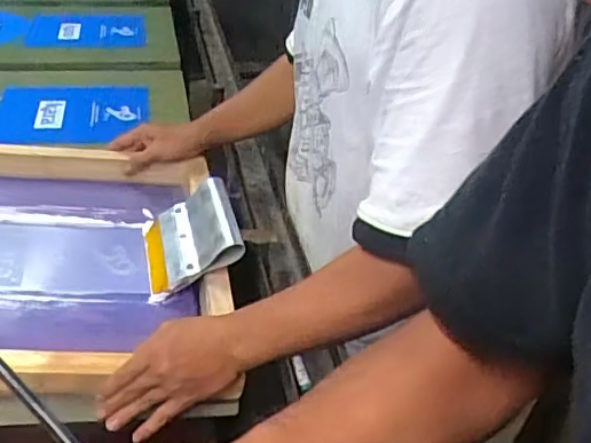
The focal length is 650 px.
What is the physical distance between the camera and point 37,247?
2.650 ft

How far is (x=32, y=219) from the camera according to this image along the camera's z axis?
851 millimetres

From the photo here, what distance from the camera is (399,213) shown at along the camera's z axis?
0.57m

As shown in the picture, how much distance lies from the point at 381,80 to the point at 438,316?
0.25 meters

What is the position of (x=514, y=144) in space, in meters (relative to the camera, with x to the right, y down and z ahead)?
(0.108, -0.039, 0.351)

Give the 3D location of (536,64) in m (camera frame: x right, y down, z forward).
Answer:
(0.188, -0.125, 0.556)

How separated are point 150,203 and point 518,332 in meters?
0.67

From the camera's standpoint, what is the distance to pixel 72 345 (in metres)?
0.71

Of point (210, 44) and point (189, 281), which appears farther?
point (210, 44)

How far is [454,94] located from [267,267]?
40.1cm

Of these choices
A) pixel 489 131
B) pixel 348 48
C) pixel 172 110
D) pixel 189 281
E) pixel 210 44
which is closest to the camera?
pixel 489 131

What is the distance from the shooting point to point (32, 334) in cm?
69.5

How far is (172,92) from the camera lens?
1362mm

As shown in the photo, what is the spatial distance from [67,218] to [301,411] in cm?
57.9

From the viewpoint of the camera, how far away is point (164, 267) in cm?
81.5

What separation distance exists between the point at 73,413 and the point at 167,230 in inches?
10.99

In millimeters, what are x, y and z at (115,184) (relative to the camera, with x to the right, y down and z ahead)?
(-279, -57, 980)

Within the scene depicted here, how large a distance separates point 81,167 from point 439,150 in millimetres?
590

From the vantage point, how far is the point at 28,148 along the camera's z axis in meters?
0.94

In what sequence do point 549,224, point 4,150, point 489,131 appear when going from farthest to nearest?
point 4,150 → point 489,131 → point 549,224

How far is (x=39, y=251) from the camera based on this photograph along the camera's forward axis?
802mm

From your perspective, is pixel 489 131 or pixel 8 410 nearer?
pixel 489 131
